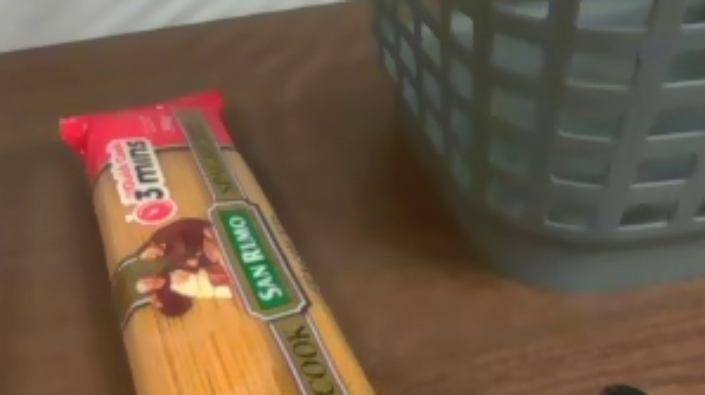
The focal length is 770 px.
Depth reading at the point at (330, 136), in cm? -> About 47 cm.
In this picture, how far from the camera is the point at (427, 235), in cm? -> About 40 cm.
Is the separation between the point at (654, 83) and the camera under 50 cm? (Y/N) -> Y.
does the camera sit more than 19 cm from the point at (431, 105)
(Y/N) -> Y.
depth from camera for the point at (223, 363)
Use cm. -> About 29 cm.
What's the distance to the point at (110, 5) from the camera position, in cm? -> About 58 cm.
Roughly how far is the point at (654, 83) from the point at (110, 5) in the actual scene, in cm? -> About 43 cm.
